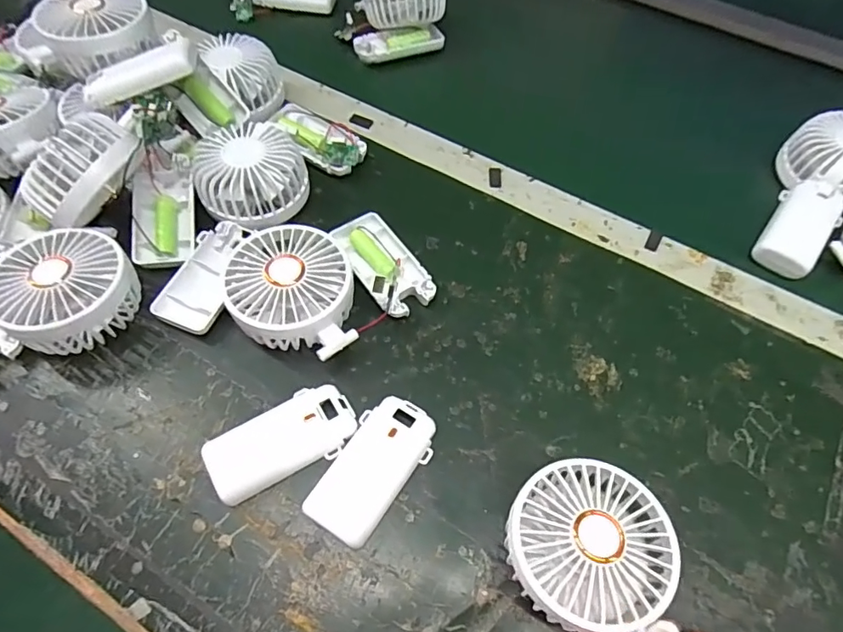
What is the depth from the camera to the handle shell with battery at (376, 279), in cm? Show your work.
Edges: (357, 218), (424, 306)
Actual size across the view ≈ 8.6 cm
Apparent size = √((424 - 357)² + (306 - 218)²) = 111 px
Focal length ≈ 510 px
Distance from the camera = focal length × actual size / apparent size = 510 × 8.6 / 111 = 39.5 cm
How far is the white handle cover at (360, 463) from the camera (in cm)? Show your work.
Edges: (417, 406), (328, 531)
Actual size across the view ≈ 9.6 cm
Apparent size = √((417 - 328)² + (531 - 406)²) = 153 px
Distance from the camera = focal length × actual size / apparent size = 510 × 9.6 / 153 = 32.0 cm
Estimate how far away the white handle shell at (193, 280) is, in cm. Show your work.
Edges: (241, 228), (173, 326)
Actual size across the view ≈ 8.9 cm
Apparent size = √((241 - 173)² + (326 - 228)²) = 119 px
Distance from the camera = focal length × actual size / apparent size = 510 × 8.9 / 119 = 38.1 cm
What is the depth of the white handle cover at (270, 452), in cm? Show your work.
Edges: (209, 477), (351, 406)
Actual size across the view ≈ 10.1 cm
Apparent size = √((351 - 209)² + (477 - 406)²) = 159 px
Distance from the camera = focal length × actual size / apparent size = 510 × 10.1 / 159 = 32.4 cm
